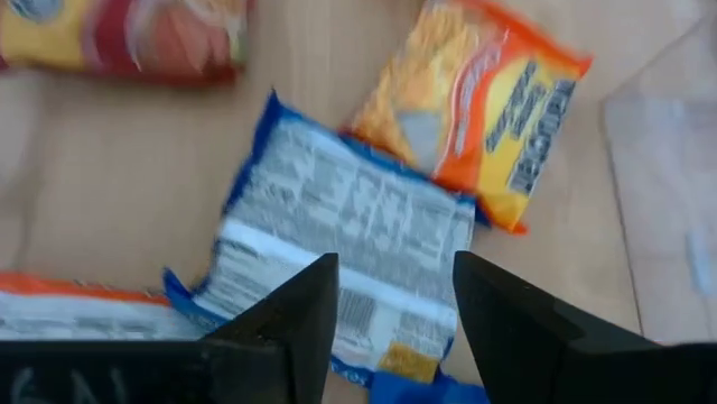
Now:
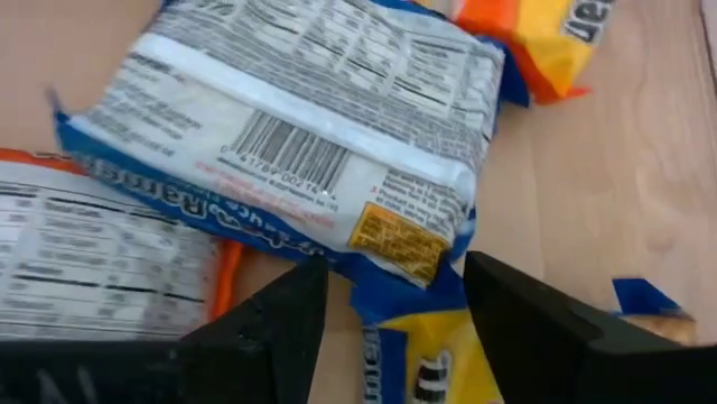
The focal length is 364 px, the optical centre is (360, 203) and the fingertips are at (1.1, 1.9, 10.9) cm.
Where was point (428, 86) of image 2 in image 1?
[425, 242]
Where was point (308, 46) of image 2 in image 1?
[345, 219]
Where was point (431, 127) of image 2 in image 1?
[429, 276]
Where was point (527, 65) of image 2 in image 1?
[487, 212]
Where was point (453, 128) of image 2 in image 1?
[443, 276]
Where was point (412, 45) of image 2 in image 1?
[413, 206]
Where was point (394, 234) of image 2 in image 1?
[407, 361]
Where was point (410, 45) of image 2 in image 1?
[411, 207]
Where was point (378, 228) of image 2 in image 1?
[397, 358]
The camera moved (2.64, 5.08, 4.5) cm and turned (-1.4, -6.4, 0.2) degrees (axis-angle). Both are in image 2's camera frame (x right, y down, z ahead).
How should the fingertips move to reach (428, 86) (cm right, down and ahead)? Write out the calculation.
In image 1: (425, 242)
Lens distortion: small
With the camera's turn undone = (425, 242) rotated by (1.4, 6.4, -0.2) degrees = (468, 234)
Parallax in y = 234 - 86 = 148 px
Pixels from centre = 234 - 203 = 31 px
Depth = (focal length × move down - pixels from centre × move ahead) / parallax = (364 × 5.08 - 31 × 4.5) / 148 = (1849.12 - 139.5) / 148 = 1709.62 / 148 = 11.6 cm
Right of the camera = (x - centre x) × depth / focal length = (428 - 360) × 11.6 / 364 = 2.2 cm
Down from the camera = (y - centre y) × depth / focal length = (86 - 203) × 11.6 / 364 = -3.7 cm
From the fingertips = (right, down, depth) - fingertips = (2.2, -3.7, 11.6) - (1.1, 1.9, 10.9) = (1.1, -5.6, 0.7) cm
Between the fingers? no
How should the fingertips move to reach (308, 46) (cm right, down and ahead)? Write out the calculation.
In image 1: (345, 219)
Lens distortion: small
With the camera's turn undone = (345, 219) rotated by (1.4, 6.4, -0.2) degrees = (386, 210)
Parallax in y = 210 - 46 = 164 px
Pixels from centre = 210 - 203 = 7 px
Depth = (focal length × move down - pixels from centre × move ahead) / parallax = (364 × 5.08 - 7 × 4.5) / 164 = (1849.12 - 31.5) / 164 = 1817.62 / 164 = 11.1 cm
Right of the camera = (x - centre x) × depth / focal length = (308 - 360) × 11.1 / 364 = -1.6 cm
Down from the camera = (y - centre y) × depth / focal length = (46 - 203) × 11.1 / 364 = -4.8 cm
From the fingertips = (right, down, depth) - fingertips = (-1.6, -4.8, 11.1) - (1.1, 1.9, 10.9) = (-2.7, -6.7, 0.2) cm
Between the fingers? no
